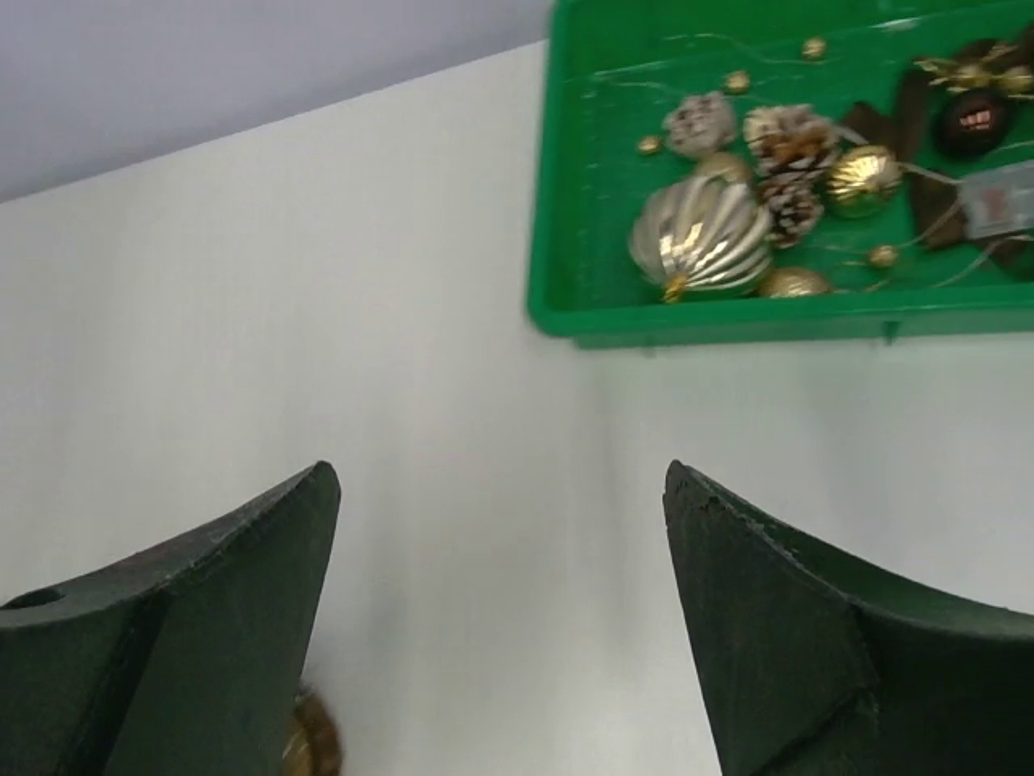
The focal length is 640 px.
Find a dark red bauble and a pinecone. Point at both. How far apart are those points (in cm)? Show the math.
Dark red bauble: at (975, 122), depth: about 33.2 cm
Pinecone: at (795, 209), depth: about 34.1 cm
Gap across the image: about 10.2 cm
Depth gap = 34.1 - 33.2 = 0.9 cm
Straight-line distance = sqrt(gap across the image^2 + depth gap^2) = sqrt(10.2^2 + 0.9^2) = 10.2 cm
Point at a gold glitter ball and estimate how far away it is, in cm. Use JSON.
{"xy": [737, 81], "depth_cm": 40.9}
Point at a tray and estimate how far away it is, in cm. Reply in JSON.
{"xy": [626, 57], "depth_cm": 43.9}
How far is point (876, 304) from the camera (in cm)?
28.7
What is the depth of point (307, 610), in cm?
12.6
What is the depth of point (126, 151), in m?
0.584
